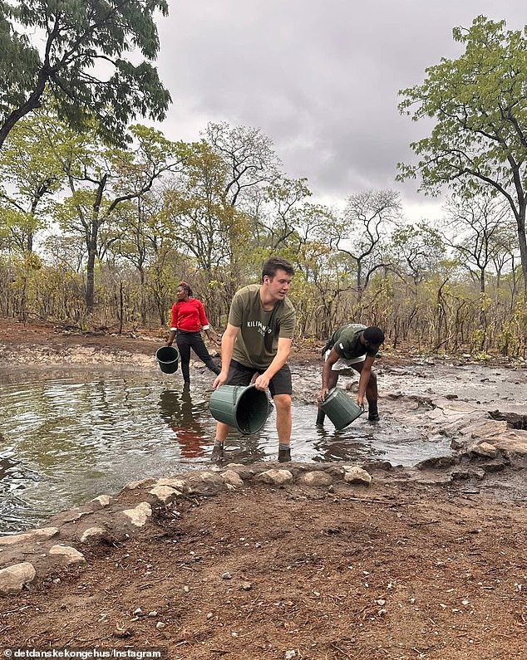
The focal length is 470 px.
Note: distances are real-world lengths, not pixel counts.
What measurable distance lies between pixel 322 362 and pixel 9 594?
10.4 meters

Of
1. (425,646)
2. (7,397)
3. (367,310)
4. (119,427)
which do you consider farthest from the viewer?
(367,310)

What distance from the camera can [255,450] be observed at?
492 cm

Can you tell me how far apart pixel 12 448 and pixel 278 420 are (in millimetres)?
2870

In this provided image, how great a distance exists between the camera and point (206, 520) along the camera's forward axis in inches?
110

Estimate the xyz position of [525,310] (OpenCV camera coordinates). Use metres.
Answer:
(7.90, -0.60, 14.03)

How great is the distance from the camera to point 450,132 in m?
16.3

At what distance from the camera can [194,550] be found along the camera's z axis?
2477 mm

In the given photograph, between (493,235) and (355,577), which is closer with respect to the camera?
(355,577)

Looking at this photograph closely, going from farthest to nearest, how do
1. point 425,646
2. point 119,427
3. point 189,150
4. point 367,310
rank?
1. point 189,150
2. point 367,310
3. point 119,427
4. point 425,646

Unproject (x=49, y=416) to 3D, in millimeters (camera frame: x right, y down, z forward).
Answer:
(-2934, 1185, 6383)

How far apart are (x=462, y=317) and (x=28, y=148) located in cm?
1986

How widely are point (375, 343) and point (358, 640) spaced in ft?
12.5

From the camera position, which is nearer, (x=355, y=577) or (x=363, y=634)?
(x=363, y=634)

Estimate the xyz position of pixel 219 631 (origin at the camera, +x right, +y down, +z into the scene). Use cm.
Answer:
(-17, 117, 180)

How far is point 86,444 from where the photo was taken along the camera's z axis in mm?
5066

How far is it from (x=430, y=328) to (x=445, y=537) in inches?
554

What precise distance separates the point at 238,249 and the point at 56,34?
1239 cm

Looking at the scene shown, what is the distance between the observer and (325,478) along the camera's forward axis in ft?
11.5

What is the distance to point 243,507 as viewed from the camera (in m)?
2.95

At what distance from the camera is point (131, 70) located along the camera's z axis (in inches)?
421

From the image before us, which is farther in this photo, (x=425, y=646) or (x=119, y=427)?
(x=119, y=427)

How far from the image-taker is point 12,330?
15445 millimetres
